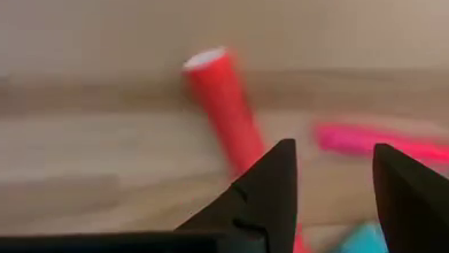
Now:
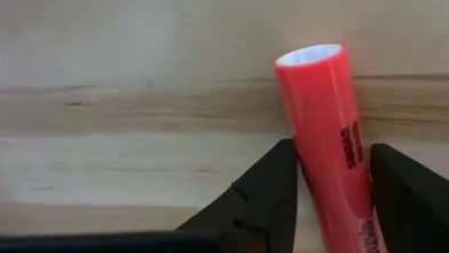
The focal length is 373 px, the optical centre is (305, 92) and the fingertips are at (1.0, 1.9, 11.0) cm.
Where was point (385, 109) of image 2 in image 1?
[258, 92]
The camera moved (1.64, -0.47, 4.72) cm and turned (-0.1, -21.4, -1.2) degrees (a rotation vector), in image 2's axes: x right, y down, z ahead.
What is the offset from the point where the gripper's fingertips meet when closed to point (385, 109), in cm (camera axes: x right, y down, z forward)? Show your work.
In image 1: (258, 92)
Lens distortion: small
Without the rotation = (258, 92) rotated by (0.1, 21.4, 1.2) degrees = (400, 92)
Shift in y = 92 - 109 = -17 px
Pixels from centre = 92 - 92 = 0 px
Depth = (focal length * move down - pixels from centre * move ahead) / shift = (373 * (-0.47) - 0 * 4.72) / (-17) = (-175.31 - 0) / (-17) = -175.31 / (-17) = 10.3 cm
Right of the camera = (x - centre x) * depth / focal length = (385 - 305) * 10.3 / 373 = 2.2 cm
Down from the camera = (y - centre y) * depth / focal length = (109 - 92) * 10.3 / 373 = 0.5 cm
From the fingertips = (right, down, depth) - fingertips = (2.2, 0.5, 10.3) - (1.0, 1.9, 11.0) = (1.2, -1.4, -0.7) cm
Would the fingertips close on that exact spot? maybe
